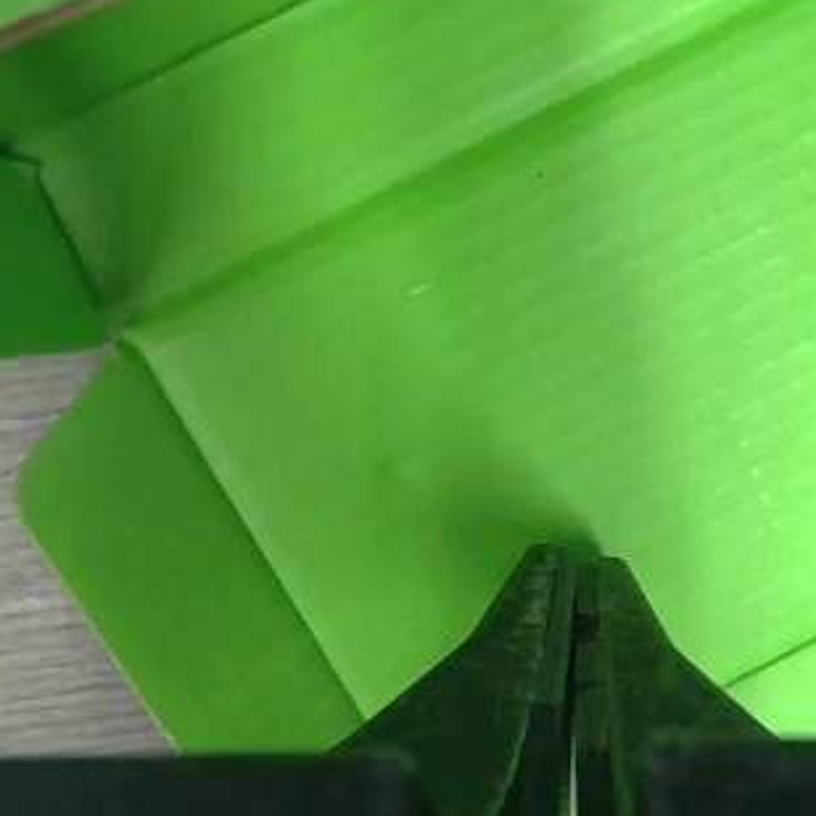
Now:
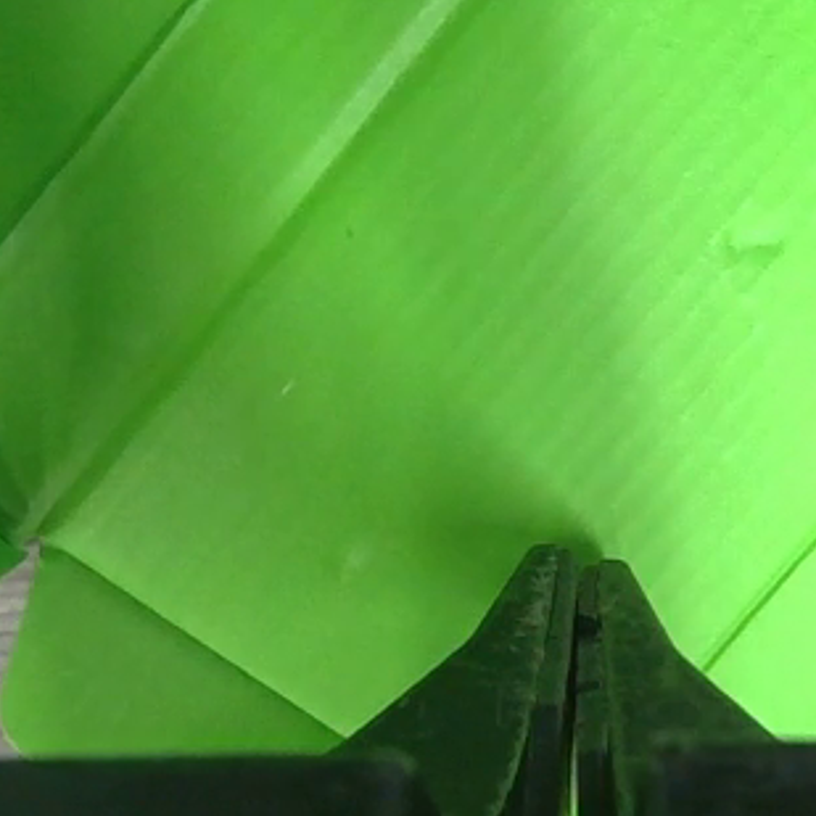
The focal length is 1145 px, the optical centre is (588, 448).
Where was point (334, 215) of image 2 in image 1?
[408, 223]
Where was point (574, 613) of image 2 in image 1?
on the gripper
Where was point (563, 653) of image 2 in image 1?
on the gripper
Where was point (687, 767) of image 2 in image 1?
on the gripper
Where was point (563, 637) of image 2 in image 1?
on the gripper
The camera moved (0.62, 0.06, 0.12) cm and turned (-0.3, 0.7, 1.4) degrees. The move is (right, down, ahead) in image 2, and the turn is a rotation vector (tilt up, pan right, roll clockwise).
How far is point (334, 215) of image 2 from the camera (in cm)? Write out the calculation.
Match in image 1: (408, 223)
Lens distortion: small
With the camera's turn undone = (408, 223) rotated by (0.3, -0.7, -1.4) degrees = (388, 221)
Parallax in x = 388 − 334 = 54 px
Pixels from centre = 388 − 588 = -200 px
Depth = (focal length × move right − pixels from centre × move ahead) / parallax = (1145 × 0.62 − (-200) × 0.12) / 54 = (709.9 − (-24)) / 54 = 733.9 / 54 = 13.6 cm
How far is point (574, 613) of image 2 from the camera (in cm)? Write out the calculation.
Match in image 1: it moves with the camera, so can't triangulate
Estimated depth ≈ 12.0 cm
